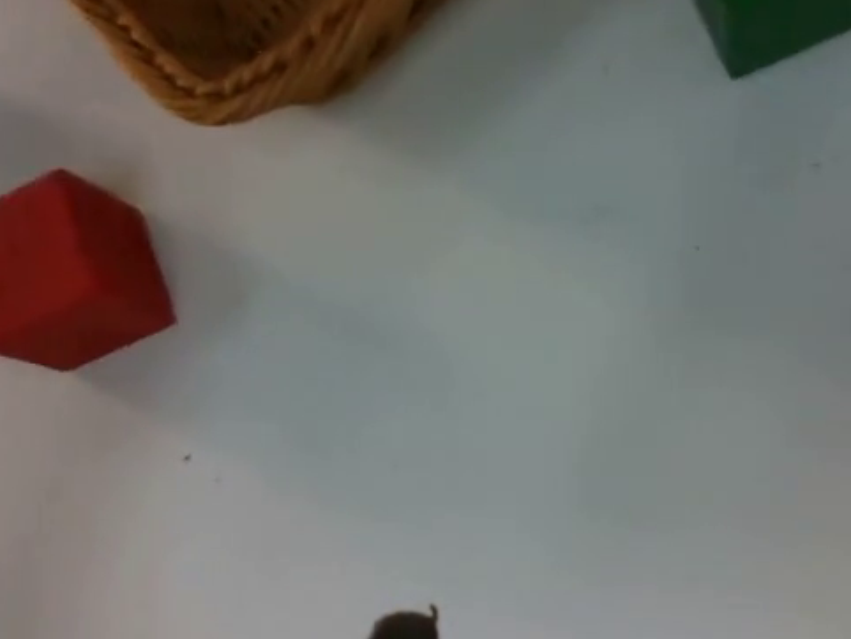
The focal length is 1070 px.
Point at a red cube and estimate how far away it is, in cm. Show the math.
Position in the image: (53, 262)
Opposite edges: (29, 185), (87, 363)
Span in pixels = sqrt((87 - 29)^2 + (363 - 185)^2) = 187 px
Actual span: about 6.9 cm
Distance from the camera = focal length * actual span / span in pixels = 1070 * 6.9 / 187 = 39.5 cm
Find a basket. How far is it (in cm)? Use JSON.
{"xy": [233, 29], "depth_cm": 40.3}
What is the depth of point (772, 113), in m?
0.363
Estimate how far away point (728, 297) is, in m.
0.357
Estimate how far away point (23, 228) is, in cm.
36.4
